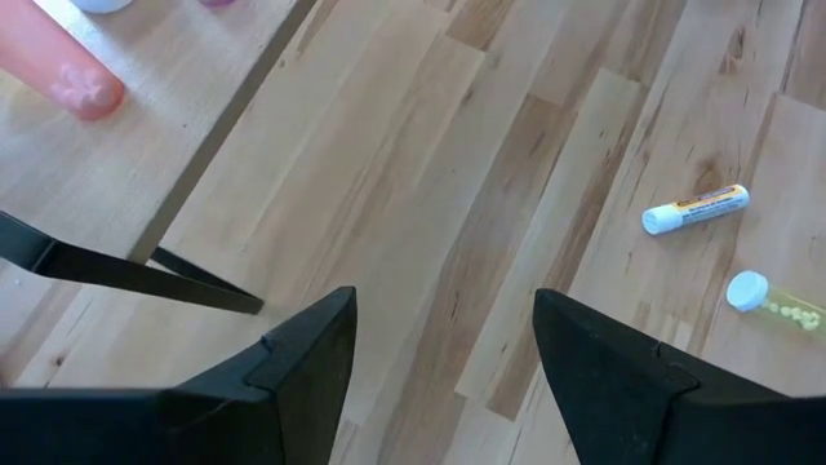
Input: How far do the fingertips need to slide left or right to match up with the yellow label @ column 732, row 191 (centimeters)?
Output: right 21.3
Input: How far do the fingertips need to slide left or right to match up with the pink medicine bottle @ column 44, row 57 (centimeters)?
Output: left 13.7
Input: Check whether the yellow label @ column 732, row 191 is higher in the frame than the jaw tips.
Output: yes
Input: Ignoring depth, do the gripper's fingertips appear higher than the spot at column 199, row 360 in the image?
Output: yes
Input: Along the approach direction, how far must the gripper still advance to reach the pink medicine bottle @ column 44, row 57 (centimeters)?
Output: 5.6
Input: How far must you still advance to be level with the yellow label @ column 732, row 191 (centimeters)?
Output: 19.0
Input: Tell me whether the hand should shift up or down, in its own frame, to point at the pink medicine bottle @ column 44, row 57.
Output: up
